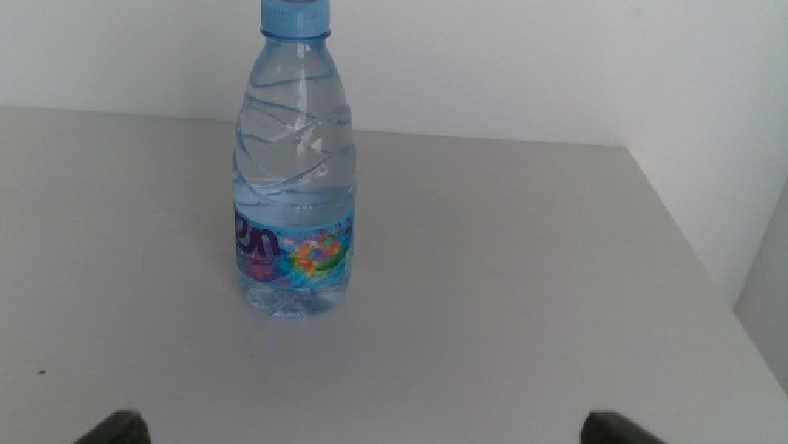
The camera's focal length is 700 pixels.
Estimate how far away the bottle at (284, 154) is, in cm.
35.9
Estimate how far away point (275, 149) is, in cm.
33.8
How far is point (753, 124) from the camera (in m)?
0.608
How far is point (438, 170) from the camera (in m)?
0.578
